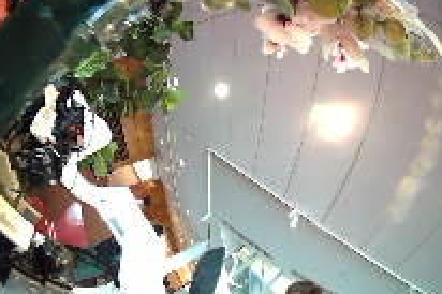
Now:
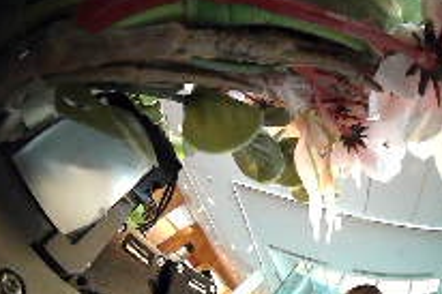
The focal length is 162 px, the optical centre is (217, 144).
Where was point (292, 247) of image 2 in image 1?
[243, 230]
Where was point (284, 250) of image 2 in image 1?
[234, 229]
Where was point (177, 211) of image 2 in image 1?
[144, 162]
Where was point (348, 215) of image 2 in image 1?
[306, 219]
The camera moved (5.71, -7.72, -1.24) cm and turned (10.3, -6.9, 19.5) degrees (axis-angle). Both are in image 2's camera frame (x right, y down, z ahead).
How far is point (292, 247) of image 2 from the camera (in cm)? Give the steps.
Same point in image 1: (243, 230)
Lens distortion: too large to triangulate
Estimated depth ~ 253.1 cm
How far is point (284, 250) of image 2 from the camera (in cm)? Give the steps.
Same point in image 1: (234, 229)
Lens distortion: too large to triangulate
Estimated depth ~ 275.9 cm
